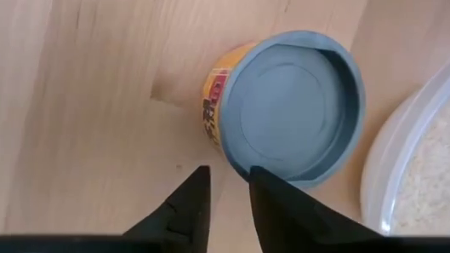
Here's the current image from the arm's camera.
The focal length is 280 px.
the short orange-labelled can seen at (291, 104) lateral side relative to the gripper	Right
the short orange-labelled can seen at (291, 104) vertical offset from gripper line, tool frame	0.030 m up
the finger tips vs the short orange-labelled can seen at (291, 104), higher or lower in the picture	Lower
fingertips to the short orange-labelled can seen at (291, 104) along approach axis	0.010 m
